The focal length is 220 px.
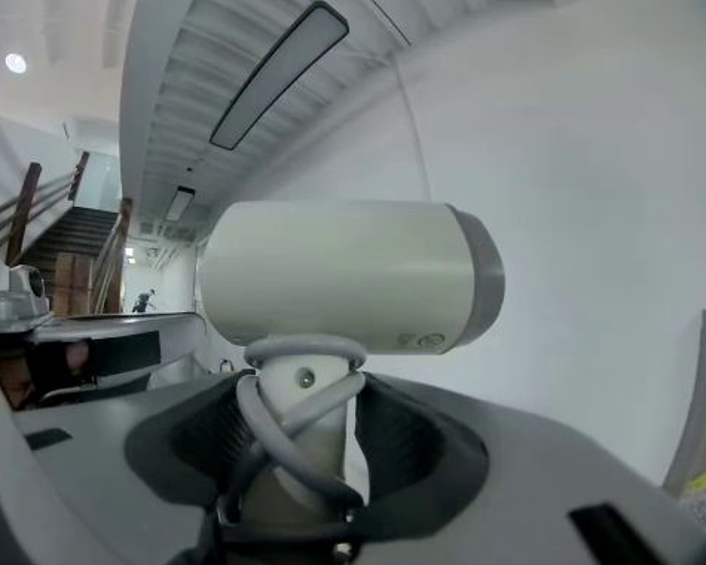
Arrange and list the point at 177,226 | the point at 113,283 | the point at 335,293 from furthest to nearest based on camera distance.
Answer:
the point at 177,226 > the point at 113,283 > the point at 335,293

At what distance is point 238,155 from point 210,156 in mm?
308

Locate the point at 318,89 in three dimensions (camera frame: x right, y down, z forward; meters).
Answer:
(-0.189, -1.330, 1.222)

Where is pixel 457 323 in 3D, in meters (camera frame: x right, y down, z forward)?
(0.039, 0.016, 0.083)

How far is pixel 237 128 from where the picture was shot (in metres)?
1.10

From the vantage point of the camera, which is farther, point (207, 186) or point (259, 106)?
point (207, 186)

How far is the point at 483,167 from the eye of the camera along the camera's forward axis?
2.576 ft

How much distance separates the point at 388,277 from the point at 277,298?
0.04 metres

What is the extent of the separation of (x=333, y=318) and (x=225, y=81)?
1.81 metres

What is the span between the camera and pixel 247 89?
32.92 inches

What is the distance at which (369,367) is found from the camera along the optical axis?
1.10 meters

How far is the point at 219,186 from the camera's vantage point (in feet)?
7.73

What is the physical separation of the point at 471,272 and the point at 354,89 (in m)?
1.69

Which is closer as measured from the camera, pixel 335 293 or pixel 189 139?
pixel 335 293

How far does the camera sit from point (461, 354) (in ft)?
2.77

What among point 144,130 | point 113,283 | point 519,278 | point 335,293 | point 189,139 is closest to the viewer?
point 335,293

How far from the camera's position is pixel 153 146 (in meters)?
1.38

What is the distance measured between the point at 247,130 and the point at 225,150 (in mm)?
851

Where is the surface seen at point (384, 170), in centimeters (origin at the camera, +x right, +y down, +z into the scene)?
(17.4, -57.1, 107.8)

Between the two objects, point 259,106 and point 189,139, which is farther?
point 189,139

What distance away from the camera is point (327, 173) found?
1343mm

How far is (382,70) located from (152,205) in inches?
143.13

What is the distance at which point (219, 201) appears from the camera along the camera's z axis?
9.078ft
